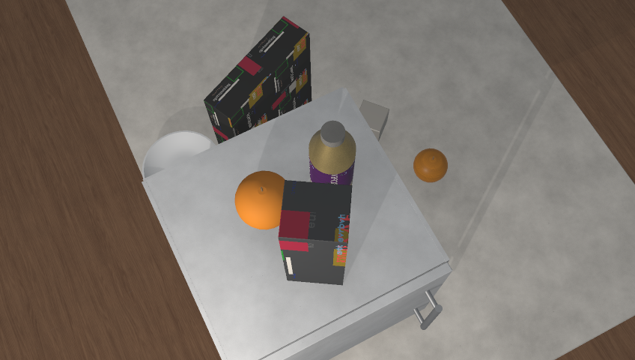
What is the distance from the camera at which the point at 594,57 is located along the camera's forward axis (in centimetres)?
235.9

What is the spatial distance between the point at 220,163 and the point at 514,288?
1.859ft

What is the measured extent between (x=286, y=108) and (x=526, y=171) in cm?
46.8

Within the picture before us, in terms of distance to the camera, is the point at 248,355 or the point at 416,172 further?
the point at 416,172

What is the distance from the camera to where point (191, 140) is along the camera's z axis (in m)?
1.270

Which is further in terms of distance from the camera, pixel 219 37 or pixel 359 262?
pixel 219 37

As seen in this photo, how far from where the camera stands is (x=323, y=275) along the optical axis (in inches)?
34.08

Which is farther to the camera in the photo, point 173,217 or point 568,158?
point 568,158

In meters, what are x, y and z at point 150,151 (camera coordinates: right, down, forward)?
(-0.309, -0.053, 1.249)

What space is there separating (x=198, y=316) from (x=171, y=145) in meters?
0.907

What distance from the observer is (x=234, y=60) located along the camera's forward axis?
135.2cm

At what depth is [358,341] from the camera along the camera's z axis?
3.649 ft

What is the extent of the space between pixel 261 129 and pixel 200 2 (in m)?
0.528

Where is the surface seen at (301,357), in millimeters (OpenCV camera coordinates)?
(-22, 245, 938)

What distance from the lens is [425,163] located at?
3.963 ft

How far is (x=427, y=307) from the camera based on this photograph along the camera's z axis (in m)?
1.169

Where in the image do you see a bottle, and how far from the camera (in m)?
(332,154), 0.836 m

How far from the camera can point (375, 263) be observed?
3.014 ft
